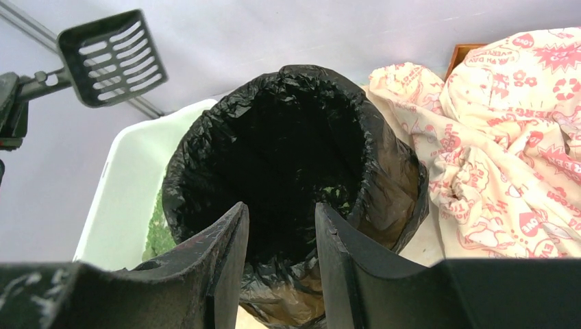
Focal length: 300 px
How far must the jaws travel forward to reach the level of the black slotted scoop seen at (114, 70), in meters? 0.259 m.
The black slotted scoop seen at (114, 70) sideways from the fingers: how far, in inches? Left 8.8 in.
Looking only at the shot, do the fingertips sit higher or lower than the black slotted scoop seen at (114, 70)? Lower.
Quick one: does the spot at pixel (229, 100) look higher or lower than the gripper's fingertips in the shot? Higher.
